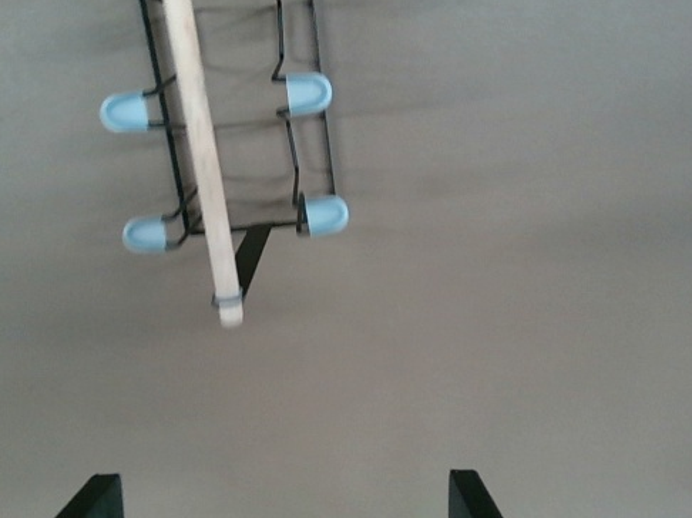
* **which farther the surface at (164, 184) vs the surface at (173, 456):** The surface at (173, 456)
* **the surface at (30, 335) vs the surface at (393, 500) farther:** The surface at (393, 500)
* **the surface at (685, 326) distance from viewpoint:** 0.527 m
